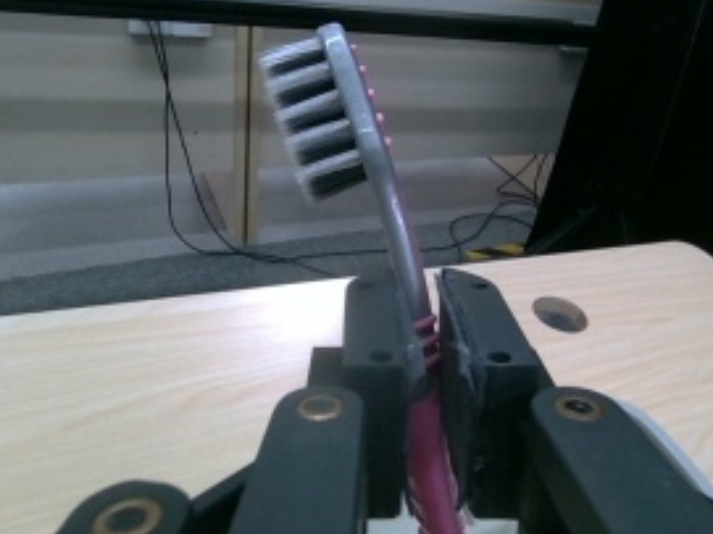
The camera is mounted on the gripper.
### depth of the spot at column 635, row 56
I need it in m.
I'd say 1.282 metres.

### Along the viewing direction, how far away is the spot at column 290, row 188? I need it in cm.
165.8 centimetres or so.

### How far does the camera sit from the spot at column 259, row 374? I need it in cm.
39.5 centimetres from the camera.

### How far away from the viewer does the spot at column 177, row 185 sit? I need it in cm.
About 151.4 centimetres from the camera.

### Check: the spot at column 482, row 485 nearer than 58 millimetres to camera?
No.

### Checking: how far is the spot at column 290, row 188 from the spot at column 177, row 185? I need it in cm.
Best guess: 31.6 centimetres.

